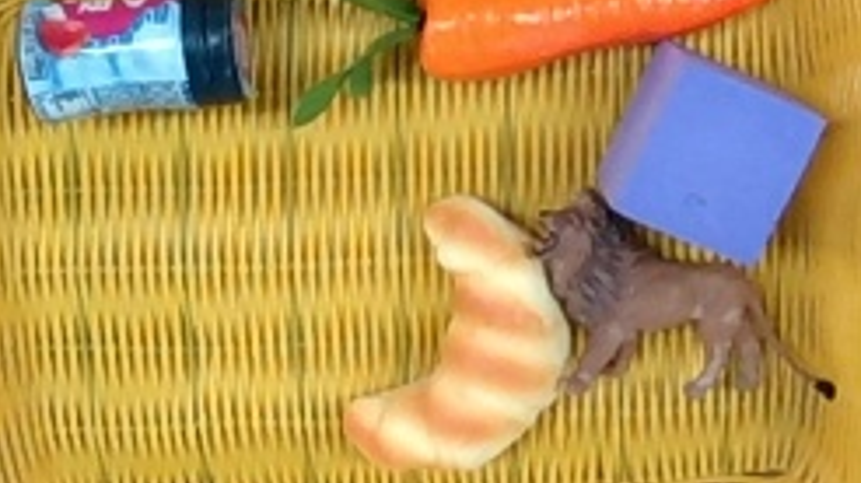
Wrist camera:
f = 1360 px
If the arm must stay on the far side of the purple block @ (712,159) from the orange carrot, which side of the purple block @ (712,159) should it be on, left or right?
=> right
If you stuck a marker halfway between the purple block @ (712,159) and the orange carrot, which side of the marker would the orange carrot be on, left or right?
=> left
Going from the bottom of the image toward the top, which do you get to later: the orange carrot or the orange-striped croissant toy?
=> the orange carrot
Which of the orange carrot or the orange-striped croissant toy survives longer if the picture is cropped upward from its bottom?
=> the orange carrot
